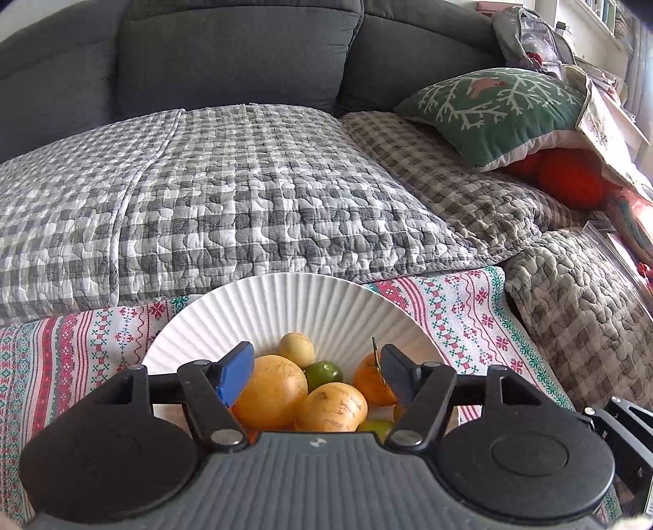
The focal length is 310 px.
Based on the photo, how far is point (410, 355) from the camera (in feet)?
0.694

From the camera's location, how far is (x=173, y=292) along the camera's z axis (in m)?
0.261

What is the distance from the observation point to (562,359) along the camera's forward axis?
24.1 centimetres

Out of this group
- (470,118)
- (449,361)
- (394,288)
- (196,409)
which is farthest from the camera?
(470,118)

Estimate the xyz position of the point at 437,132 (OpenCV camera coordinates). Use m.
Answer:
(0.255, -0.312, 0.558)

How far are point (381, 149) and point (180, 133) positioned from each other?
373 millimetres

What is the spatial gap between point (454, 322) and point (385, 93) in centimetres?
62.9

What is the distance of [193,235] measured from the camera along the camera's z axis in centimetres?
26.7

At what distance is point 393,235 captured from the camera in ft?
0.985

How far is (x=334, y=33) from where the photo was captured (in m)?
0.541

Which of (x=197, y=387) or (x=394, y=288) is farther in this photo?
(x=394, y=288)

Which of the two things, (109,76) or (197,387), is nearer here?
(197,387)

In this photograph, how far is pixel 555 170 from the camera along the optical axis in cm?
37.3

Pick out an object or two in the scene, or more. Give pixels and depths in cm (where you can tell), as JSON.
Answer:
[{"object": "grey sofa", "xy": [245, 53], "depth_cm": 52.7}, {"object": "white ribbed bowl", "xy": [302, 302], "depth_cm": 24.2}, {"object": "stem", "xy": [376, 354]}, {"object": "green snowflake cushion", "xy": [498, 110], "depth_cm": 34.3}]

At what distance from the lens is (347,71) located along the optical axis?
621mm

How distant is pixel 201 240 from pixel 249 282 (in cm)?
7.1

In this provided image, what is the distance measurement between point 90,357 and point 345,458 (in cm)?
25.3

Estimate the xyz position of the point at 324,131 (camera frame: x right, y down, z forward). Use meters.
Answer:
(0.012, -0.272, 0.513)
